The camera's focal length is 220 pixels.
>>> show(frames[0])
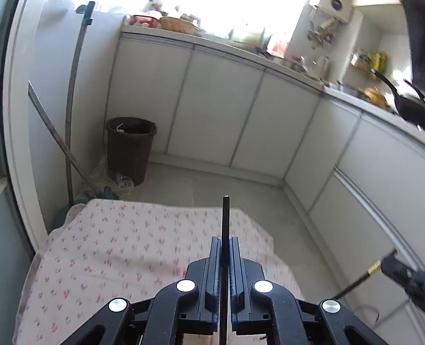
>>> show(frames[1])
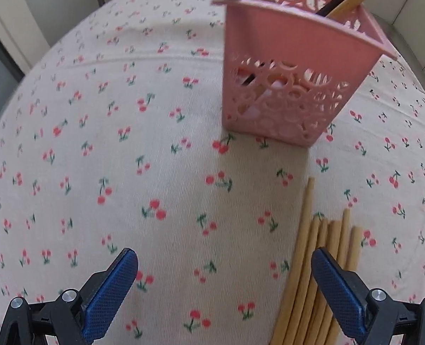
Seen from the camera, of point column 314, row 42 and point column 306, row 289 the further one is point column 306, row 289.
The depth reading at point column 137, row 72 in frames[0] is 40.3 inches.
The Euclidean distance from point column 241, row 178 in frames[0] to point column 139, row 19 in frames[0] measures 47.3 inches.
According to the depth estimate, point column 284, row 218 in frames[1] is 5.2 inches from the camera.
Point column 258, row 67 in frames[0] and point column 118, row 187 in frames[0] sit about 37.3 inches from each other.
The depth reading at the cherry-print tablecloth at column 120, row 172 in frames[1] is 5.7 inches.
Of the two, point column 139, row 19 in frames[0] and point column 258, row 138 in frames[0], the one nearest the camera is point column 139, row 19 in frames[0].
